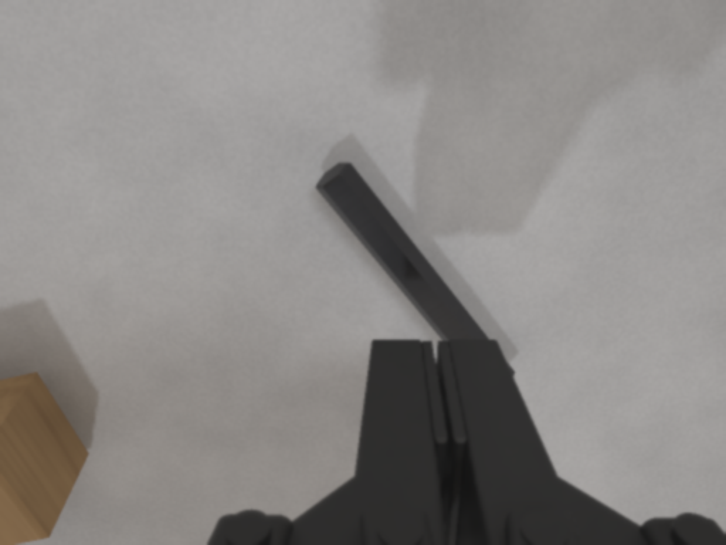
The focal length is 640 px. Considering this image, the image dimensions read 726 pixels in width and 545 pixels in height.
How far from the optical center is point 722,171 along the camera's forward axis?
0.12 m

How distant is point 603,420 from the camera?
0.15 metres

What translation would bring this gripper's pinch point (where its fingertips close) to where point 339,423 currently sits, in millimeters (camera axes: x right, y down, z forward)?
(-17, 15, 44)

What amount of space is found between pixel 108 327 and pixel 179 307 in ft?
0.05

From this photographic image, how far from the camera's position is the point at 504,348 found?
0.455 feet

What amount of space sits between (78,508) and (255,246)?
0.09 metres

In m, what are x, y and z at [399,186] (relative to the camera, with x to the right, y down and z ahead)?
(0.007, -0.016, 0.120)

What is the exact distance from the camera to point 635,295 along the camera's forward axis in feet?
0.43

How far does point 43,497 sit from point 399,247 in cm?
8.9

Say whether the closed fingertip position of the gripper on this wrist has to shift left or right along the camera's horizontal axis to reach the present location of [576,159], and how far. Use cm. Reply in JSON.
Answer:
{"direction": "right", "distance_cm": 2.8}

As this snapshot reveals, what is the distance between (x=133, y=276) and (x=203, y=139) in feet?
0.11

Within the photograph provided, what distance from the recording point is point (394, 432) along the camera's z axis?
81 mm

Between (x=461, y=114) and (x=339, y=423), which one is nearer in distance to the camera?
(x=461, y=114)

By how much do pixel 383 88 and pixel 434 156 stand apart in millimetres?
16

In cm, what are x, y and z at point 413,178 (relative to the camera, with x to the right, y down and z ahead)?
(0.9, -1.8, 11.9)

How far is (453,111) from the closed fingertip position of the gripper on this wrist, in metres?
0.05

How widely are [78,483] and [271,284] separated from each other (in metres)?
0.07

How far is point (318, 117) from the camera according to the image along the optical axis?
0.11 metres

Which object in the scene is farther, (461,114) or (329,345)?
(329,345)

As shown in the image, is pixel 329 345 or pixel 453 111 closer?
pixel 453 111

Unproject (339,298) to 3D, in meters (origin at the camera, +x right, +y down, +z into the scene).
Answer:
(-0.005, 0.005, 0.132)

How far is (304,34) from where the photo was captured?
4.18 inches

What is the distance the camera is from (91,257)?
12.6 centimetres

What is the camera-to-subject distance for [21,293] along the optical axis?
0.13 metres
